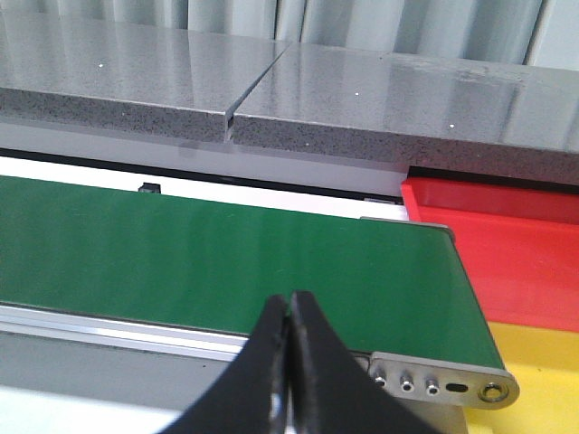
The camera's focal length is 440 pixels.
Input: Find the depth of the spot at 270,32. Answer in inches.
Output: 43.3 in
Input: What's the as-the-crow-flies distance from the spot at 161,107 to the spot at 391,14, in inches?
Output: 29.7 in
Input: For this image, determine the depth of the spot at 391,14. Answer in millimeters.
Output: 1077 mm
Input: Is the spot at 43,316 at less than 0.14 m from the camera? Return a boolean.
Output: False
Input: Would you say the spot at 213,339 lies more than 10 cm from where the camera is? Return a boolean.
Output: True
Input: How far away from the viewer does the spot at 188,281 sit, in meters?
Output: 0.290 m
